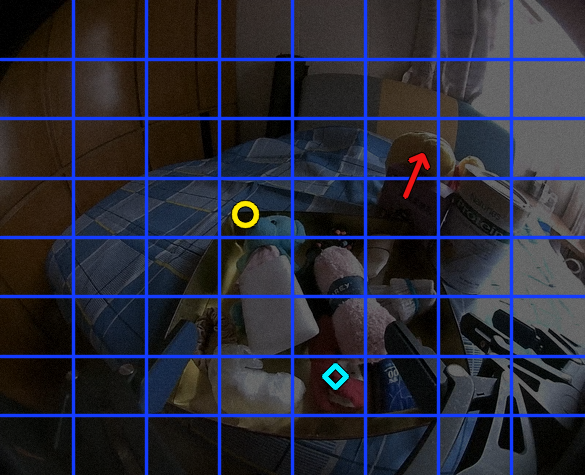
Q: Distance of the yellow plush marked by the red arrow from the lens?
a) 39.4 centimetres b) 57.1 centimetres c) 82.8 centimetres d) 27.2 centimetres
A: d)
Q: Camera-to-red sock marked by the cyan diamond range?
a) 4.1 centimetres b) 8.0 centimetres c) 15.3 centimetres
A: c)
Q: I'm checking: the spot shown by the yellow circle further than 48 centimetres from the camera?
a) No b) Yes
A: a)
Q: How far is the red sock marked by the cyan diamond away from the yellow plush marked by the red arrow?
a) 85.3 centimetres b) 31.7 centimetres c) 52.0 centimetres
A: b)
